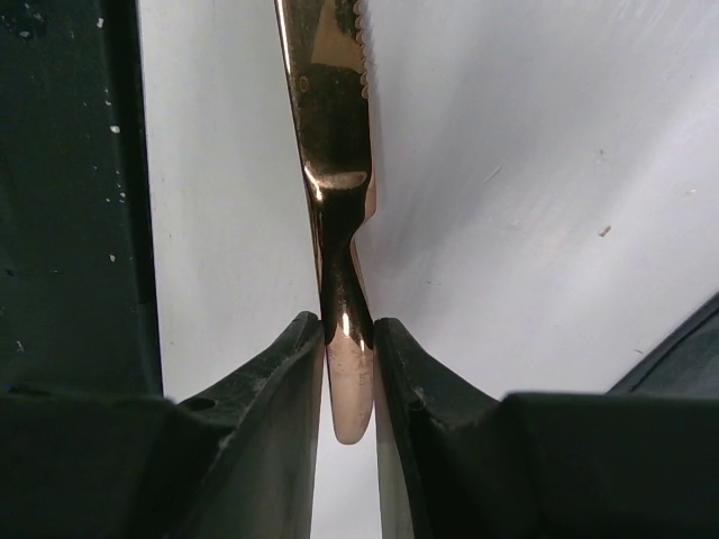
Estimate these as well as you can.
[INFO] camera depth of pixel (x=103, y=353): 21.5 centimetres
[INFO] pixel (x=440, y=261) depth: 15.1 centimetres
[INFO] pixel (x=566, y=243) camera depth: 13.9 centimetres
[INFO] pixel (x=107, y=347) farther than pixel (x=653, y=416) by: 17.9 centimetres
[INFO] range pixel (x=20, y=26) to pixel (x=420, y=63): 10.6 centimetres
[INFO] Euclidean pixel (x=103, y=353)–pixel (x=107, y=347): 0.7 centimetres
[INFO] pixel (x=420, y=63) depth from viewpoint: 11.0 centimetres
